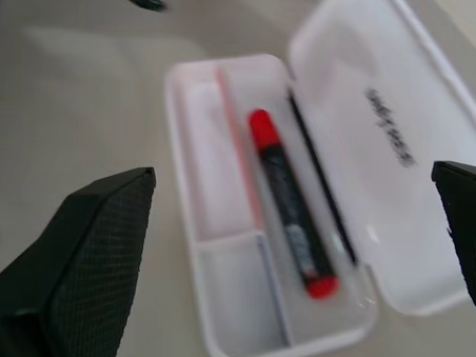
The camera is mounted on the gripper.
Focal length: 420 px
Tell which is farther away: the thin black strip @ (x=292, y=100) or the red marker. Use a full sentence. Ranking the thin black strip @ (x=292, y=100) and the red marker by depth, the farther comes out as the thin black strip.
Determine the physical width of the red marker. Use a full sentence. Width-wise, the red marker comes in at 0.016 m.
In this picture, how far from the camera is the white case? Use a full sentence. The white case lies at roughly 0.228 m from the camera.
